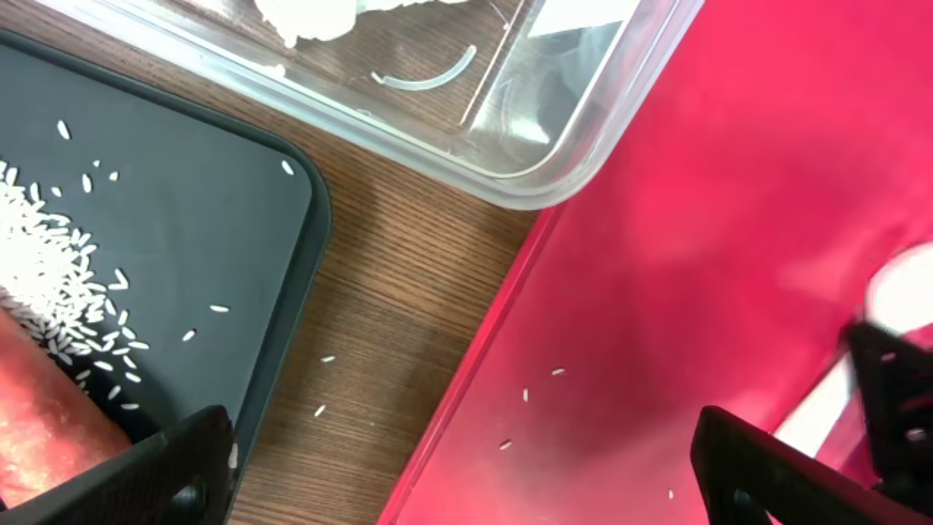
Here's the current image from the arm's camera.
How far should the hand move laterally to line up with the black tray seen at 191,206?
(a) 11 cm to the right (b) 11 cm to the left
b
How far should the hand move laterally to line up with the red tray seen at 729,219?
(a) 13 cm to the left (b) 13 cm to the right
b
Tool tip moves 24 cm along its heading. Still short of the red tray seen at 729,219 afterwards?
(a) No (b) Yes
a
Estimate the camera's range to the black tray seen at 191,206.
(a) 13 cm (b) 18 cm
b
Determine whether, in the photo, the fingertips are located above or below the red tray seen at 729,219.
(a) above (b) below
b
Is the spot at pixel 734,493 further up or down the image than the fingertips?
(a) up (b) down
b
